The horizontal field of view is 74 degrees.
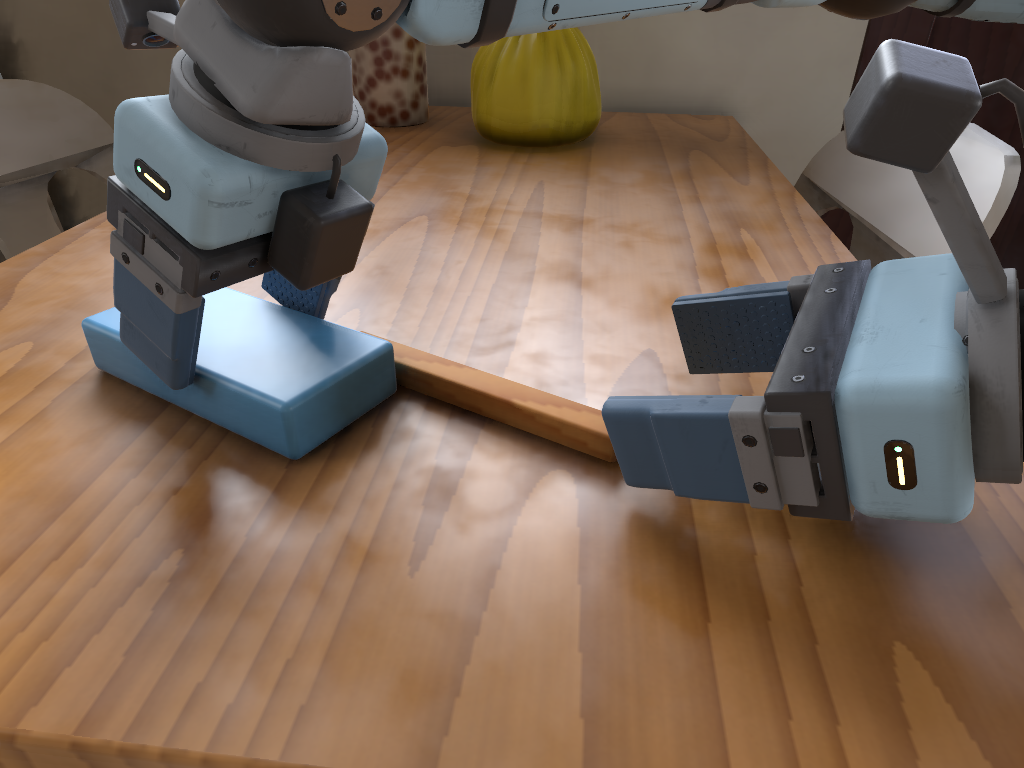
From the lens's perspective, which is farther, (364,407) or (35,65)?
(35,65)

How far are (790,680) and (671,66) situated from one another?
3.190 feet

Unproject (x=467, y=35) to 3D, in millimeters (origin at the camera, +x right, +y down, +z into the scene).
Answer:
(-17, -132, 258)

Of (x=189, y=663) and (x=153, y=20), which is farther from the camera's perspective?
(x=153, y=20)

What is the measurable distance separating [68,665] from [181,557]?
4.8 cm

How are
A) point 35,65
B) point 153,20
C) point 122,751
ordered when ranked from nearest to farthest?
point 122,751 < point 153,20 < point 35,65

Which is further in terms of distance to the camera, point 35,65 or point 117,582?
point 35,65

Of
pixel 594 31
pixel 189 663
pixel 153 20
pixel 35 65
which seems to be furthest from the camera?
pixel 35 65

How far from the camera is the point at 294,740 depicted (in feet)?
0.625

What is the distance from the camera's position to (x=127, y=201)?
256mm

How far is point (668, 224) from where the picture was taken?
22.71 inches

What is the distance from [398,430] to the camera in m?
0.318

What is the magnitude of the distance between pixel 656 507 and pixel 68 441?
260mm

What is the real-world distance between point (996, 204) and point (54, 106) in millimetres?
1097

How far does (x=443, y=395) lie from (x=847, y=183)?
2.136 ft

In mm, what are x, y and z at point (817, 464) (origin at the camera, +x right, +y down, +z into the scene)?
(108, 28, 242)

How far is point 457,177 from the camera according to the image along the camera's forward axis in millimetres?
695

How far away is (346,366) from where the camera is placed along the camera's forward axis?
12.14 inches

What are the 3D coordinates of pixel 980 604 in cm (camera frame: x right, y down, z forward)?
(16.1, 7.6, 23.5)

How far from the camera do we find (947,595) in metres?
0.238

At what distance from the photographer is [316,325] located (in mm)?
342

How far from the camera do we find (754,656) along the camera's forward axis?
216 mm

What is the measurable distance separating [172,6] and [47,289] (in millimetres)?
238
